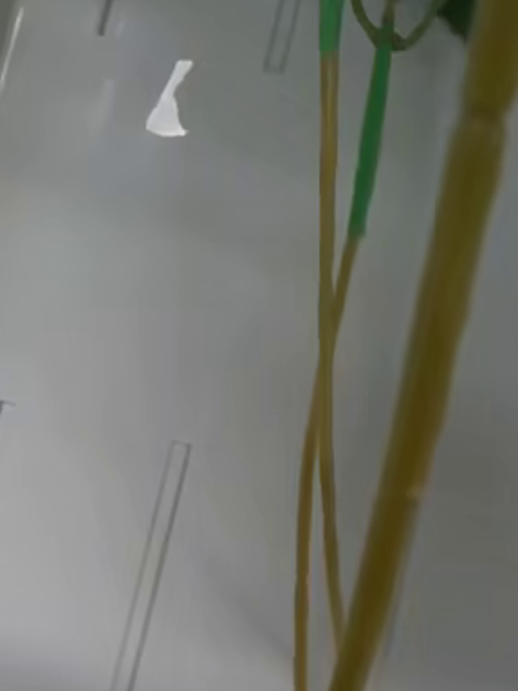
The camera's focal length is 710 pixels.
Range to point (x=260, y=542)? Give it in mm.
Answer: Roughly 175 mm.
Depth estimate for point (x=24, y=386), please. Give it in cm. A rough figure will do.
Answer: Roughly 19 cm.
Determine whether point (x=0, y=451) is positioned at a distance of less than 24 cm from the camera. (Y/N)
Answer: Y.
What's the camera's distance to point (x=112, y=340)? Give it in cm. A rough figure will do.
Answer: Roughly 19 cm.
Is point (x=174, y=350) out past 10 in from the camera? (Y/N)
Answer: N.
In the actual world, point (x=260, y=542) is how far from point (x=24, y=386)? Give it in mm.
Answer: Roughly 74 mm.
